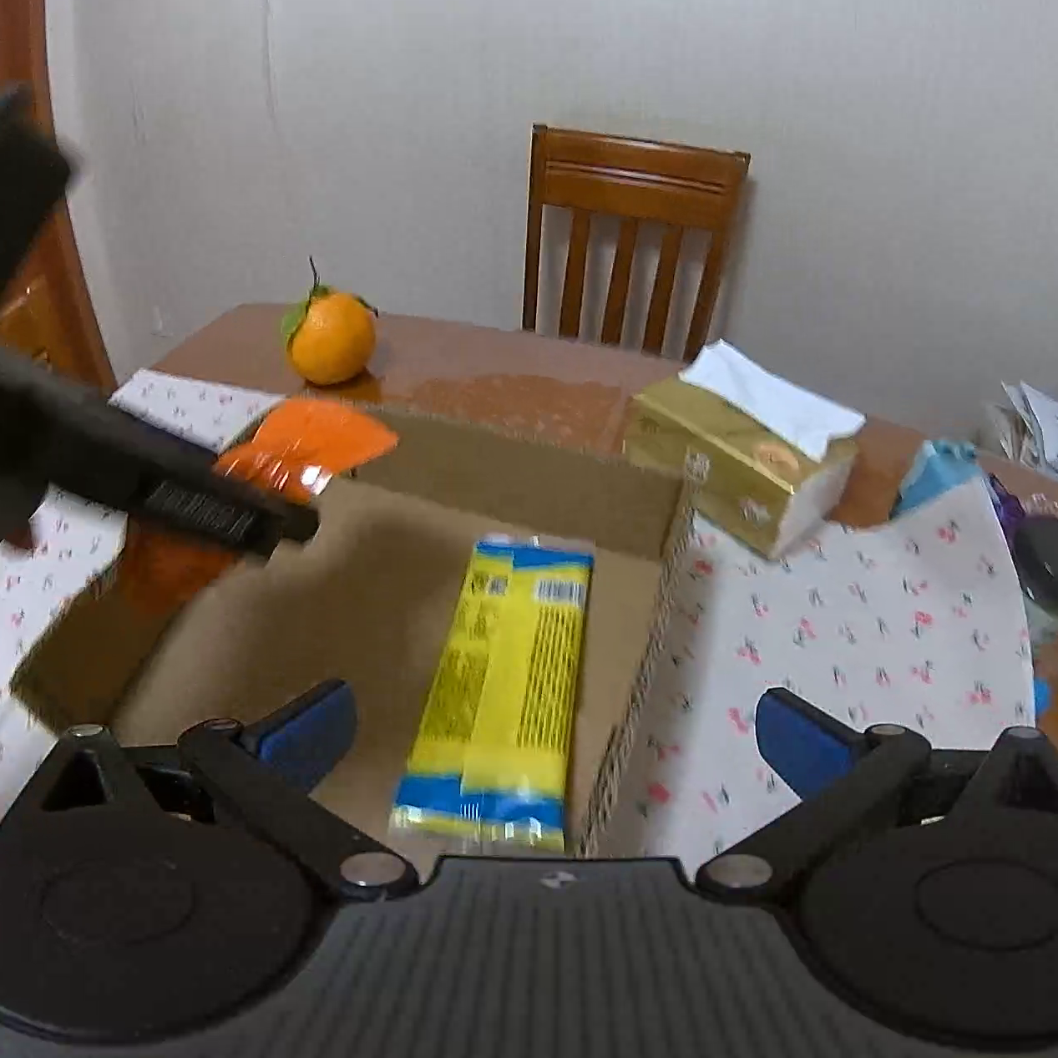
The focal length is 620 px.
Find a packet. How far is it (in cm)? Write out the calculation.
Position in the image: (508, 683)
Edges: (431, 684), (577, 700)
Size in the image = √((577 - 431)² + (700 - 684)²) = 147 px
Physical size ≈ 6.6 cm
Distance = focal length · physical size / size in the image = 620 · 6.6 / 147 = 27.8 cm
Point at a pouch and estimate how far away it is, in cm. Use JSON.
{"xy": [305, 453], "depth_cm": 24.4}
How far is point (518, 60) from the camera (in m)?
0.889
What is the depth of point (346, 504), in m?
0.378
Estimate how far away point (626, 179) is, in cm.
94.5
